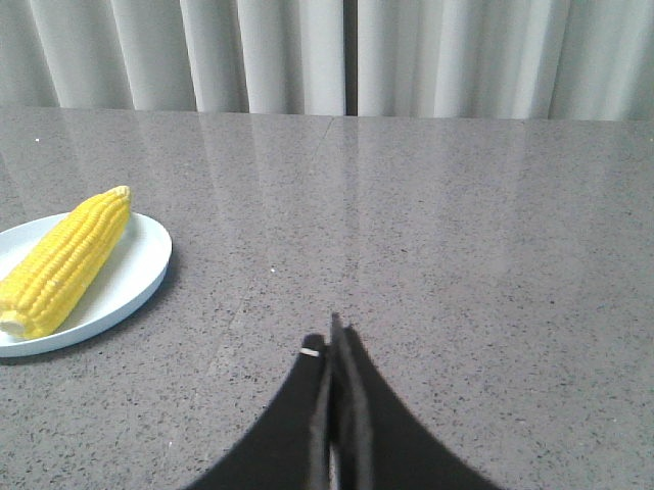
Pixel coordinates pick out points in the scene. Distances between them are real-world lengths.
Input: how far away is point (358, 98) from point (491, 387)
Output: 55 cm
Input: Please estimate how far point (444, 199) lies from point (74, 298).
Output: 36 cm
Input: Point (444, 199) is how far from the camera?
Output: 53 cm
Input: What's the as-the-crow-flies distance from point (67, 158) to point (605, 49)?
Output: 72 cm
Input: What depth would a depth sensor at the camera report for point (546, 145)?
Output: 64 cm
